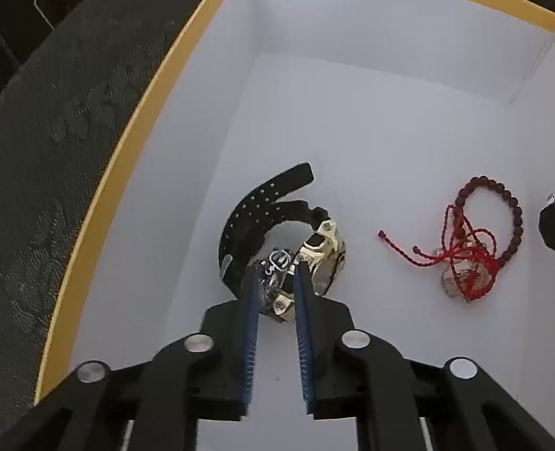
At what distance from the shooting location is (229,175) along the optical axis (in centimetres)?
22.7

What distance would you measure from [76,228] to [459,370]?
0.242 m

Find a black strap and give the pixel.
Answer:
[232,235]

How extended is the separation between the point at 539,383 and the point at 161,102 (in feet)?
0.874

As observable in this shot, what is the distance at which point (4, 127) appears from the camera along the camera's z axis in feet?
0.840

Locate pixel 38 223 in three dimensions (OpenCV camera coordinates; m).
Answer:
(-0.182, 0.003, 0.221)

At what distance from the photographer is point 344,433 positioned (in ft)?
0.564

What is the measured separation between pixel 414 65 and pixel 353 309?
19.6cm

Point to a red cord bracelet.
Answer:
[459,256]

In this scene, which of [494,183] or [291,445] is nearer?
[291,445]

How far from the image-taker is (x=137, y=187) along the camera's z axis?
0.134m

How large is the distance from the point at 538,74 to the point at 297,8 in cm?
20.0

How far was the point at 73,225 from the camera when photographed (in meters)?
0.221

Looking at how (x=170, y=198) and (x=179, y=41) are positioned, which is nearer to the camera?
(x=179, y=41)

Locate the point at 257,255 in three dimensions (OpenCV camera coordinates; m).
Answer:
(-0.012, 0.018, 0.208)

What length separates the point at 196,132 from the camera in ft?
0.603

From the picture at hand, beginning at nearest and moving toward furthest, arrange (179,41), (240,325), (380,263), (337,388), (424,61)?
(337,388) < (240,325) < (179,41) < (380,263) < (424,61)

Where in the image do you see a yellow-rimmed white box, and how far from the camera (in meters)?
(96, 212), 0.109 meters

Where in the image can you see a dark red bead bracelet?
(492, 205)

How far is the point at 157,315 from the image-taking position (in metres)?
0.178

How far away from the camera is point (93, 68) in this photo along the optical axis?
27.7cm
